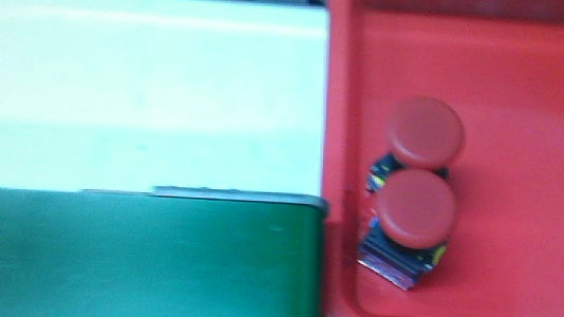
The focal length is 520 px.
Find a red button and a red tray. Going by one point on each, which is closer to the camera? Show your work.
Red button: pixel (416, 202), depth ≈ 23.3 cm
Red tray: pixel (560, 261), depth ≈ 31.0 cm
Compare the depths: 23.3 < 31.0
Answer: red button
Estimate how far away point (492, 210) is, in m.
0.319
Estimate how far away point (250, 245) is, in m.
0.233
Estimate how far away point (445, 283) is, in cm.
30.1
